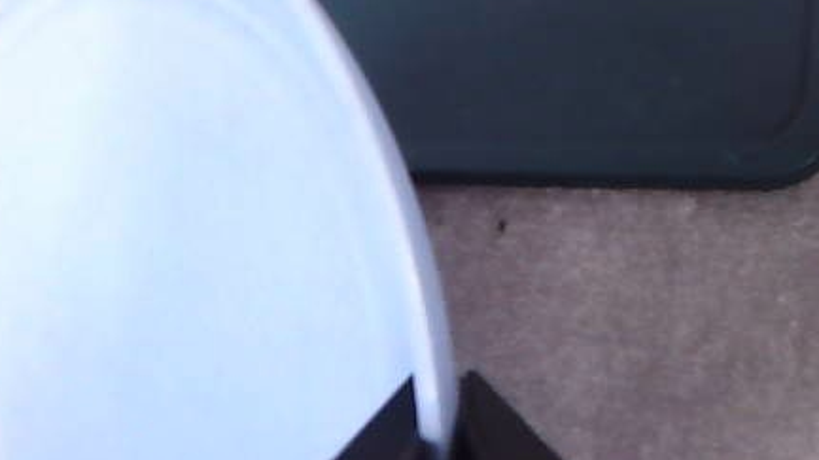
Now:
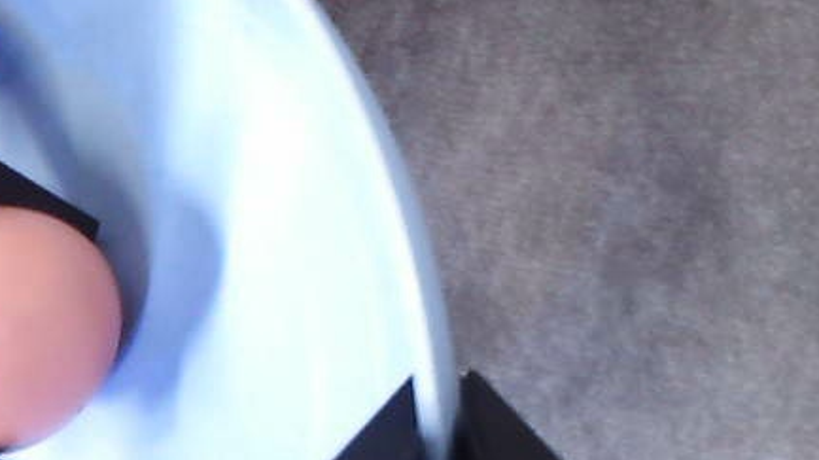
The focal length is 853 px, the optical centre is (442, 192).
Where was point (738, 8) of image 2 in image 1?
[450, 252]
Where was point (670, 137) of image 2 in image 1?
hidden
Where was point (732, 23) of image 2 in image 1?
[446, 263]
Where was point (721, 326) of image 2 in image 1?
out of view
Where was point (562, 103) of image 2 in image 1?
hidden
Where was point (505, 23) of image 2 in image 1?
hidden
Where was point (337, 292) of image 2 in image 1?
out of view
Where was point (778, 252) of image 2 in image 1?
hidden
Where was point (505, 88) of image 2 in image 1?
hidden
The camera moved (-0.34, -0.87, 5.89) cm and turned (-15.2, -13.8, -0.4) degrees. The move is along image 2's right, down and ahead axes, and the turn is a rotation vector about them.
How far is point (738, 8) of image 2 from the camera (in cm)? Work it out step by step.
Same point in image 1: (450, 252)
Lens distortion: small
Without the rotation = (450, 252) rotated by (15.2, 13.8, 0.4) degrees = (664, 21)
Shift in x = 664 - 738 = -74 px
Pixels from centre = 664 - 442 = 222 px
Depth = (focal length * move right - pixels from centre * move ahead) / shift = (853 * (-0.34) - 222 * 5.89) / (-74) = (-290.02 - 1307.58) / (-74) = -1597.6 / (-74) = 21.6 cm
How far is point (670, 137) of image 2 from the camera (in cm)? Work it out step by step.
Same point in image 1: hidden, so can't triangulate
Depth: about 22.2 cm
